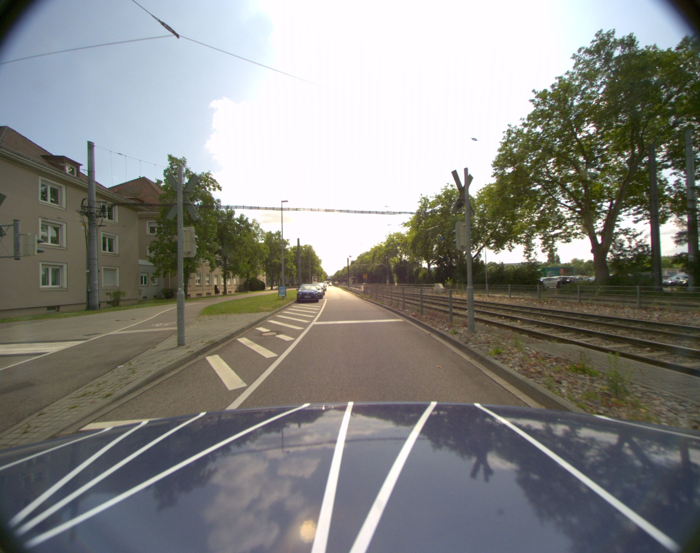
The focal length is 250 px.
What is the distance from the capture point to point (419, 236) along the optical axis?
45391mm

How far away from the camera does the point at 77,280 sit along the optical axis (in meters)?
19.1

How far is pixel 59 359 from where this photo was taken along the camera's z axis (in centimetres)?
585

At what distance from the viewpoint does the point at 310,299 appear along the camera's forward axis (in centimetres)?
1962

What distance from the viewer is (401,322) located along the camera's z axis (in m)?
10.2

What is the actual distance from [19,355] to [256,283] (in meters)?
52.9

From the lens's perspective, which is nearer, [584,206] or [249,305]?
[249,305]

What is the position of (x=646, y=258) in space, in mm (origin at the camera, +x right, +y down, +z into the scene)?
(21908, -1541, 18239)

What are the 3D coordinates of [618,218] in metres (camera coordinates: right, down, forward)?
(26.52, -6.05, 24.41)

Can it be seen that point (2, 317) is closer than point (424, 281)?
Yes

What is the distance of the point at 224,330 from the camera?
870 cm

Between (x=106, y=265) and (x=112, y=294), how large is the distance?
3623 mm

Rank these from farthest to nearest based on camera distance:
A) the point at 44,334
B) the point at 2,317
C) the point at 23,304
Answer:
the point at 23,304
the point at 2,317
the point at 44,334

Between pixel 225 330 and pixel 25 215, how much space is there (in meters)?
18.8

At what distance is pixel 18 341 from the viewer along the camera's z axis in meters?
8.08

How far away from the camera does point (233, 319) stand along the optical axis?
1132cm

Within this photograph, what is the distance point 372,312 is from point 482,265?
108ft

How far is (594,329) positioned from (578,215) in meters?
24.3

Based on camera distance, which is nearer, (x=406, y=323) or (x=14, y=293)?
(x=406, y=323)

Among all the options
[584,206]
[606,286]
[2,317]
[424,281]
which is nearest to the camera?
[2,317]

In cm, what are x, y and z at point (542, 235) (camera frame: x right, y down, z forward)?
(2262, -520, 2904)

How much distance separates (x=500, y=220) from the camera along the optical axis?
2921 centimetres

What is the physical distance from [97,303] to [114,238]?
33.0ft
